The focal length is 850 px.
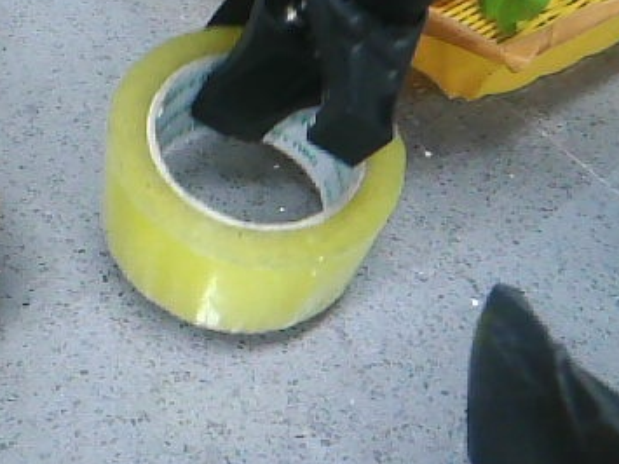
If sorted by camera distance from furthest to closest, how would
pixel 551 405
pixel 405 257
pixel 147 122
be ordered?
pixel 405 257
pixel 147 122
pixel 551 405

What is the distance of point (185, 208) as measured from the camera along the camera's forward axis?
28.7 centimetres

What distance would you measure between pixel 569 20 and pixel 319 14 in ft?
0.49

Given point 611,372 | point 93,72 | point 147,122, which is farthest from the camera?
point 93,72

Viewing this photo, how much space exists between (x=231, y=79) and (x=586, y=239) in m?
0.19

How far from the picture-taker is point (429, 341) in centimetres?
35.2

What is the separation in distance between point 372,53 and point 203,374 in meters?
0.14

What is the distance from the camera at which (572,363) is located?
9.8cm

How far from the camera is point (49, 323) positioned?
332 millimetres

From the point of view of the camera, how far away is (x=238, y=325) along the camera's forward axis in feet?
1.04

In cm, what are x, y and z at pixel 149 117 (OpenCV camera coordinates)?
(-5.8, -4.1, 30.5)

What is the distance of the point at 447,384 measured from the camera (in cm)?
34.0

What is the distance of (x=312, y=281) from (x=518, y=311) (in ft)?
0.64

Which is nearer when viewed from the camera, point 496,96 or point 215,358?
point 215,358

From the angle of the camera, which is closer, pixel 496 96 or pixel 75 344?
pixel 75 344

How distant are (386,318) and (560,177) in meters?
0.13

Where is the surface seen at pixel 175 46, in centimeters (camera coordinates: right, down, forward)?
(-5.2, -7.2, 32.7)

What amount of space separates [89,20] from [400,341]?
250mm

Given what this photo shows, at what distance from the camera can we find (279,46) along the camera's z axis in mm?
295

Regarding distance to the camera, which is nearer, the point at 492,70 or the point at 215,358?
the point at 215,358

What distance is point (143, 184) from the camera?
0.29 metres

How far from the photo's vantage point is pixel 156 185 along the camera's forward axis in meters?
0.29

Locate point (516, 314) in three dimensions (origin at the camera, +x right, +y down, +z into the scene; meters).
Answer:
(0.026, 0.010, 0.110)
